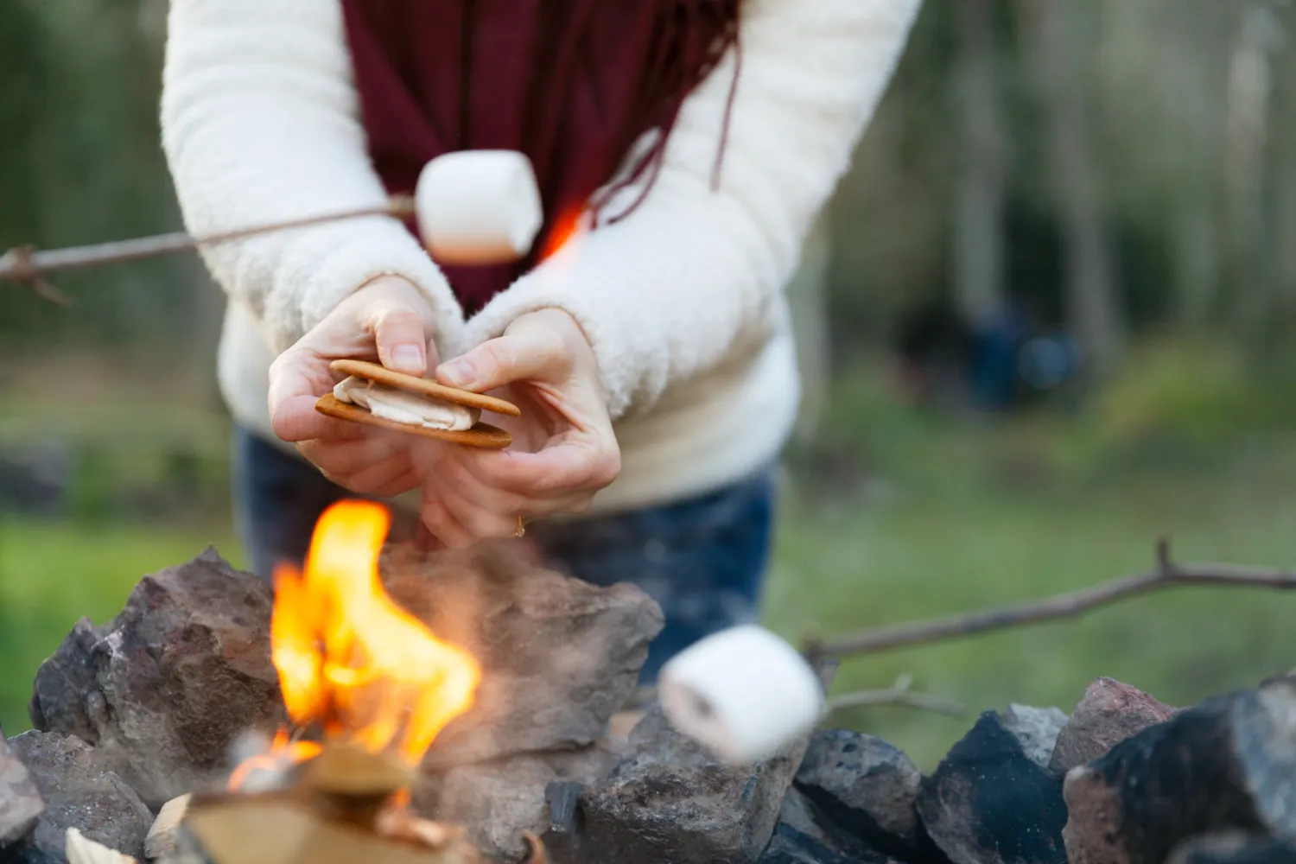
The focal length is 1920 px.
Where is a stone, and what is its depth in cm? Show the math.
Position in the image: (525, 646)
Opposite edges: (383, 561), (624, 703)
Size in pixels = sqrt((624 - 383)^2 + (703 - 561)^2) = 280 px
Physical size ≈ 16.2 cm
Depth = focal length * physical size / size in pixels = 1920 * 16.2 / 280 = 111.1 cm
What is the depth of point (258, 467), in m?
1.323
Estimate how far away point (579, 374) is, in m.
1.036
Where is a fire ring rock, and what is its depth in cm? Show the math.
Position in the image: (166, 679)
Opposite edges: (85, 741), (270, 596)
Size in pixels = sqrt((270 - 85)^2 + (741 - 596)^2) = 235 px
Physical size ≈ 12.7 cm
Depth = focal length * physical size / size in pixels = 1920 * 12.7 / 235 = 103.8 cm
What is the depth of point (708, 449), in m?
1.315
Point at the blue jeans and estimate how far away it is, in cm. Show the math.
Position in the image: (595, 548)
Opposite edges: (238, 498), (766, 571)
Size in pixels = sqrt((766 - 238)^2 + (571 - 498)^2) = 533 px
Physical size ≈ 36.7 cm
Depth = focal length * physical size / size in pixels = 1920 * 36.7 / 533 = 132.2 cm
